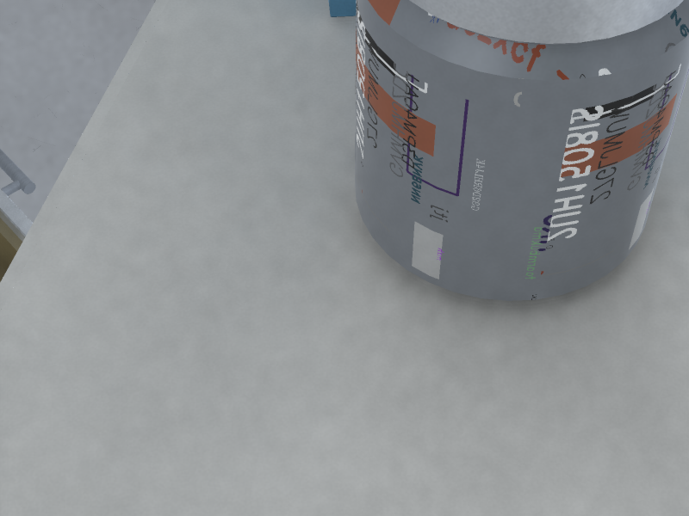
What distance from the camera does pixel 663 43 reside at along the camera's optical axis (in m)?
0.254

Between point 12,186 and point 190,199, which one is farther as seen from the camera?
point 12,186

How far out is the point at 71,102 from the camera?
1.261 meters

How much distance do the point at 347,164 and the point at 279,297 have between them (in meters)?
0.051

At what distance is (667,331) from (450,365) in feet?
0.184

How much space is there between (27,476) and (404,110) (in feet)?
0.395

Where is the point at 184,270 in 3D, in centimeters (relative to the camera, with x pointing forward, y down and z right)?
(31.9, 0.3, -4.2)

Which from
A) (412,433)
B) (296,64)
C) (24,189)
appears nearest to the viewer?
(412,433)

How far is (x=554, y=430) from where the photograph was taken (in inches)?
11.33

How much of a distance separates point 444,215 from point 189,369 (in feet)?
0.240

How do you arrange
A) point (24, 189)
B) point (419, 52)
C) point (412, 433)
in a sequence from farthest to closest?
point (24, 189) → point (412, 433) → point (419, 52)

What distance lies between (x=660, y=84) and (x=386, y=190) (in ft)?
0.234

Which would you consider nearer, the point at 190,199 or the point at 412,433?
the point at 412,433

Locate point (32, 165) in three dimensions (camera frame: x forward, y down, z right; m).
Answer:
(1.203, -0.092, -0.309)

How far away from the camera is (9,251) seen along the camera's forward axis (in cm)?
93.5

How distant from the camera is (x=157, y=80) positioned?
1.205 feet

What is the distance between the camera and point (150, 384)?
0.972 feet

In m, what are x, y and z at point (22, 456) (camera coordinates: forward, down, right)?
(0.283, 0.046, -0.075)

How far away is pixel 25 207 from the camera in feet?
3.827

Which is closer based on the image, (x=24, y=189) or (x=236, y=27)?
(x=236, y=27)

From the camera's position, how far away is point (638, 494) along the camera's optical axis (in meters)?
0.277

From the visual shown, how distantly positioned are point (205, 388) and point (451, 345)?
0.203ft

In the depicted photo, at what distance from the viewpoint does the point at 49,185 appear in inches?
46.67
